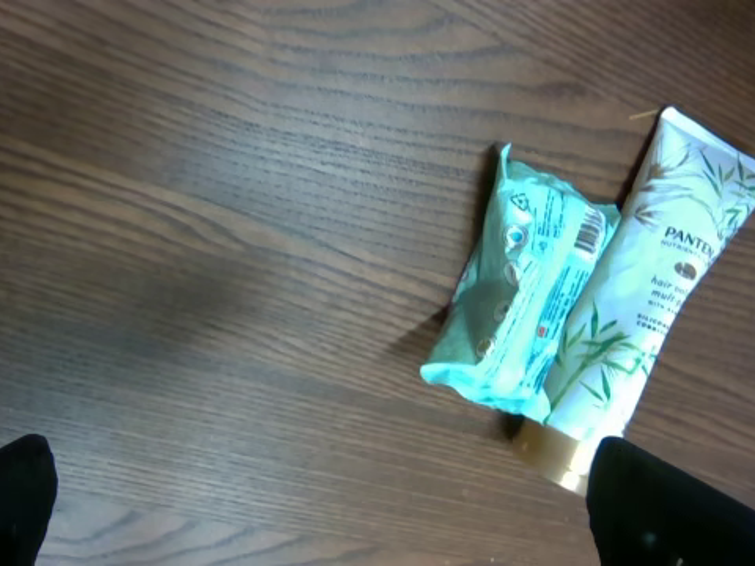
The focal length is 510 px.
Measured along the approach axis, the fingertips are short of the white Pantene tube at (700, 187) by 19.9 cm.
Laterally, the teal packet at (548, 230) lies away from the gripper tips by 11.4 cm right.
Counting only the direction the gripper points, the teal packet is ahead of the jaw tips by 16.2 cm.
The lateral offset of the white Pantene tube from the gripper fingertips is 21.0 cm right.
